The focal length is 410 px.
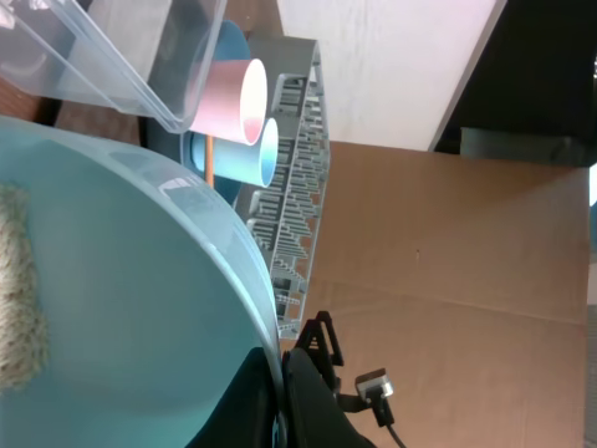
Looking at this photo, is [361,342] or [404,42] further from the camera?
[361,342]

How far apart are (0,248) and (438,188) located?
1.11m

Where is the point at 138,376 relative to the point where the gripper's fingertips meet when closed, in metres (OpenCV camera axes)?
(-0.050, 0.020, 0.045)

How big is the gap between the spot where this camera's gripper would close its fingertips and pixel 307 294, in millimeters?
1014

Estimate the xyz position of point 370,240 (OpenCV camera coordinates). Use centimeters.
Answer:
(19.0, 4.5, 110.4)

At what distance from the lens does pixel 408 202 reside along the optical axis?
3.655ft

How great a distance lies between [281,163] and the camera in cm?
54.9

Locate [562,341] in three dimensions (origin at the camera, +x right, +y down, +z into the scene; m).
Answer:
(0.638, 0.285, 1.011)

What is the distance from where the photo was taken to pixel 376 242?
1102 millimetres

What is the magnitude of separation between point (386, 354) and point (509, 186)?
549mm

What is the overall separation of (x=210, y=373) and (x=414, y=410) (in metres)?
1.02

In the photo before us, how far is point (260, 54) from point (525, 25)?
481 mm

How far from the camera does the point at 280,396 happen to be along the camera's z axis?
74 millimetres

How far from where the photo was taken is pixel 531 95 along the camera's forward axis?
91.4cm

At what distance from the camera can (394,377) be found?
1.03m

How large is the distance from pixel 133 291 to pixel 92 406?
0.05 m

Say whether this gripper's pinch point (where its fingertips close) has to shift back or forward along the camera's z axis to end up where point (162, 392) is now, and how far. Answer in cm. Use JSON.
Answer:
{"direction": "forward", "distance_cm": 4.4}

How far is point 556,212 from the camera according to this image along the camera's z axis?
1.08m

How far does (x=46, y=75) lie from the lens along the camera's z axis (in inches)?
7.37

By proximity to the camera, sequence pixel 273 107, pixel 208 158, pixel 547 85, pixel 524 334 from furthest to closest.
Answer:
pixel 524 334 → pixel 547 85 → pixel 273 107 → pixel 208 158

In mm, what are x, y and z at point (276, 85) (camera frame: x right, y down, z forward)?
(-32, -196, 570)

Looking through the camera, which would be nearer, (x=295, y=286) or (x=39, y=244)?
(x=39, y=244)

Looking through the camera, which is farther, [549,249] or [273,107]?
[549,249]

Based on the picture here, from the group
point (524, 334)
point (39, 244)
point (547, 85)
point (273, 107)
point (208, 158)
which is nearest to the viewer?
point (39, 244)

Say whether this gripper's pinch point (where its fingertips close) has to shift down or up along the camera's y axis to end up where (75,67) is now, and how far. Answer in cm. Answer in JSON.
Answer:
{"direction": "up", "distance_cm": 10.2}

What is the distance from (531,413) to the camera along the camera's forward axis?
3.226ft

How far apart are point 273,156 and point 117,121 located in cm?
20.4
